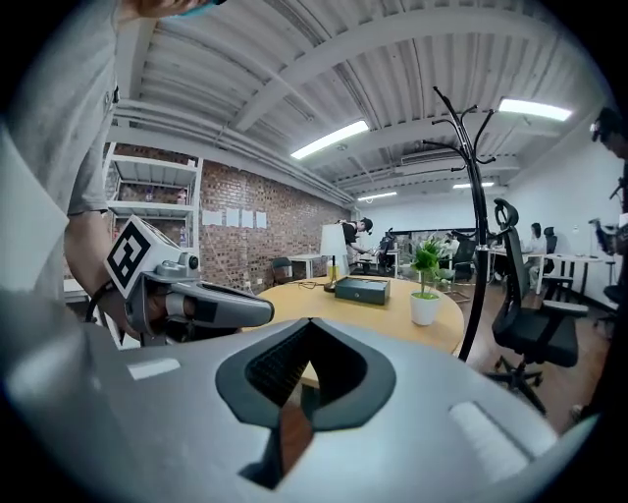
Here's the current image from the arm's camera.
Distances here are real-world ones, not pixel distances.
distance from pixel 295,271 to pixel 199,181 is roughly 2.58 meters
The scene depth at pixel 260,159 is 2.46 meters.
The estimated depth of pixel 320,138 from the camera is 1.75 meters.
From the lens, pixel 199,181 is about 1.34 meters away.
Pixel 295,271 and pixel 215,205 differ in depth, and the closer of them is pixel 215,205.
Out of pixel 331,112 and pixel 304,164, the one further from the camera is pixel 304,164.
